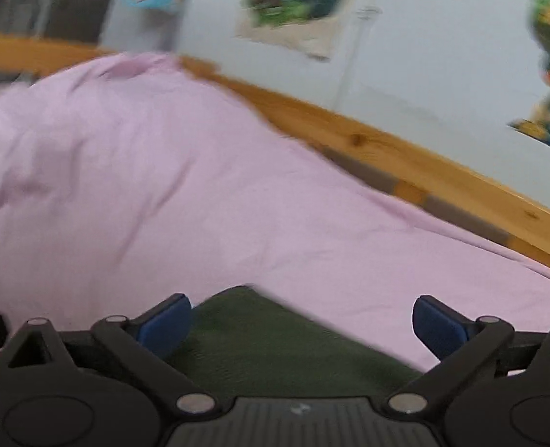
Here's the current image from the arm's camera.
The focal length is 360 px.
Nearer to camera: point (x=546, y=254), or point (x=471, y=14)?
point (x=546, y=254)
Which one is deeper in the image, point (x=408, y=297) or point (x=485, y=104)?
point (x=485, y=104)
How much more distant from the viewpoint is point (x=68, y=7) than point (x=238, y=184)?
87.1 cm
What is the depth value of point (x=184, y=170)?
47.9 cm
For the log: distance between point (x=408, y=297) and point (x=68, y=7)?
194.5 cm
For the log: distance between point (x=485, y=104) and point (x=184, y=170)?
47.7 cm
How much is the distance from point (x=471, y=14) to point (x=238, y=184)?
48.2 cm
